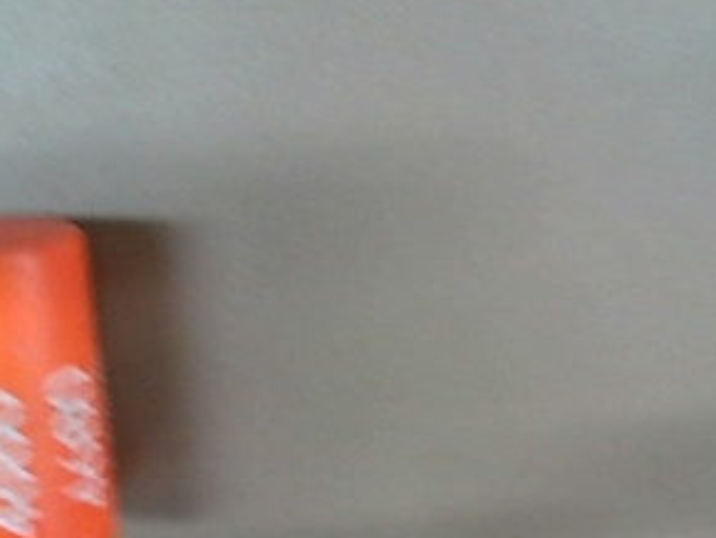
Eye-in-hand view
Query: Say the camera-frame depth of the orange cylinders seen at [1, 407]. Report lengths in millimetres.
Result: 211 mm
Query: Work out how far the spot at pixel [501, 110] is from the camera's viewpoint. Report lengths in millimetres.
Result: 217 mm
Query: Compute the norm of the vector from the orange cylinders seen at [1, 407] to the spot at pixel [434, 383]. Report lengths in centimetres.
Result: 10.0 cm
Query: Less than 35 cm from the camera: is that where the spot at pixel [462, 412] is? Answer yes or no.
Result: yes
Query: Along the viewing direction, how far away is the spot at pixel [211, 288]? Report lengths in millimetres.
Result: 238 mm
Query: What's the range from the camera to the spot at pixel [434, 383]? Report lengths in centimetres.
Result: 23.4 cm
